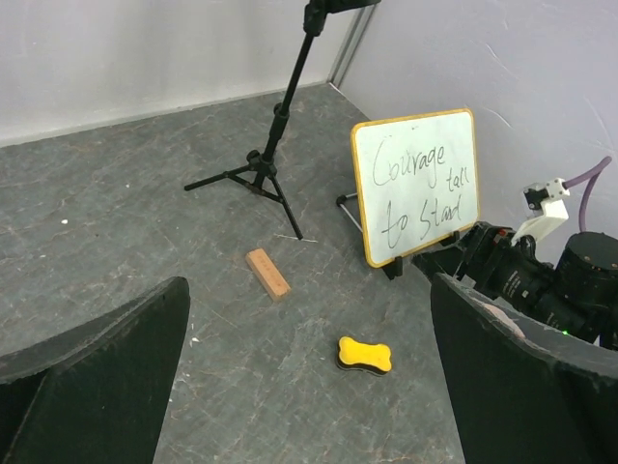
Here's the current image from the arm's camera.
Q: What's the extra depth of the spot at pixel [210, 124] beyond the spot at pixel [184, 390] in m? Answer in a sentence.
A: The camera's distance to the spot at pixel [210, 124] is greater than its distance to the spot at pixel [184, 390] by 0.28 metres.
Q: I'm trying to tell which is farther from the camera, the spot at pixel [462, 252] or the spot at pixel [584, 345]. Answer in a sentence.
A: In terms of distance to the camera, between the spot at pixel [462, 252] and the spot at pixel [584, 345] the larger belongs to the spot at pixel [462, 252].
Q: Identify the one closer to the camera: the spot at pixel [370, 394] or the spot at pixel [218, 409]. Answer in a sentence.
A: Checking the spot at pixel [370, 394] against the spot at pixel [218, 409], the one with less depth is the spot at pixel [218, 409].
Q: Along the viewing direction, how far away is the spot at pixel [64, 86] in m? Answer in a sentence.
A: Looking through the camera, the spot at pixel [64, 86] is about 0.58 metres away.
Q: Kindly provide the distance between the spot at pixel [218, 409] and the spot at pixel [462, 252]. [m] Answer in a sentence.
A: Taking depth into account, the spot at pixel [218, 409] and the spot at pixel [462, 252] are 0.33 metres apart.
